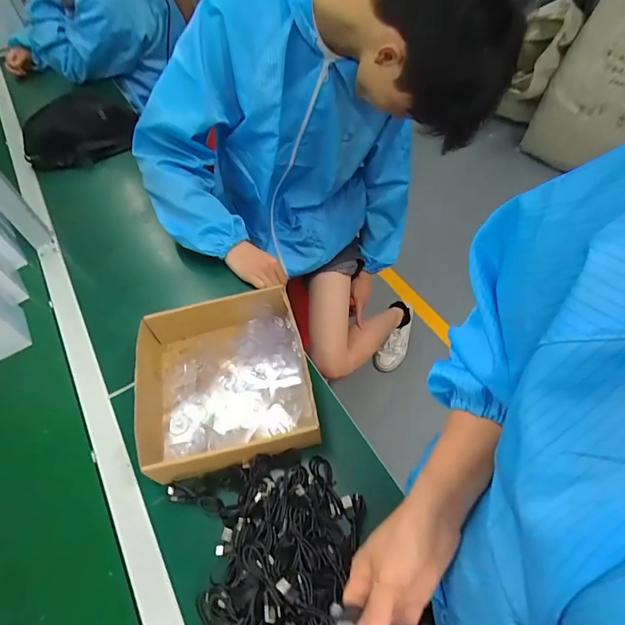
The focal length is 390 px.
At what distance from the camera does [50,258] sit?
792 millimetres

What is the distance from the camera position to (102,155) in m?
0.983

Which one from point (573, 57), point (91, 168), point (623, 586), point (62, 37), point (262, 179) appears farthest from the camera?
point (573, 57)

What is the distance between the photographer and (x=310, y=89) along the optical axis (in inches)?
28.15

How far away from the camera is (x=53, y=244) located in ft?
2.618

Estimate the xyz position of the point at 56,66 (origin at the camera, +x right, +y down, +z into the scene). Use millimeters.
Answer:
(-726, -697, 1121)

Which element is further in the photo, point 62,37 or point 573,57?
point 573,57

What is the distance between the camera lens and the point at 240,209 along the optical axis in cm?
86.6

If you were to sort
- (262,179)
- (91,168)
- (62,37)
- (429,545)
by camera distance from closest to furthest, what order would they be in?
(429,545) → (262,179) → (91,168) → (62,37)

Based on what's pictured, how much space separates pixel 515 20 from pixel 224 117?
487 millimetres

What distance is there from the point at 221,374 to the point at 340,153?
0.557 meters

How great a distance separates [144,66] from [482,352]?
4.241 feet

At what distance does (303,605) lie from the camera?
406 mm

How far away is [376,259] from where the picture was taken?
3.623 ft

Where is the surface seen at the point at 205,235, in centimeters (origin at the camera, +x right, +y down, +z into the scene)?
(-19.4, -14.0, 71.3)

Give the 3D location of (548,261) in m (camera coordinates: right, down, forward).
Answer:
(0.152, -0.033, 0.254)

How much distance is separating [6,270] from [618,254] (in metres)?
0.943

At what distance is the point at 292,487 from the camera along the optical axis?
19.91 inches

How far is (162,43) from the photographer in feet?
3.709

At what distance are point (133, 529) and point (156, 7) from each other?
50.70 inches

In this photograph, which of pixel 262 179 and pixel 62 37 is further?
pixel 62 37

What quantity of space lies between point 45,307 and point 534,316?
0.795 metres

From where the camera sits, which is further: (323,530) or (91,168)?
(91,168)
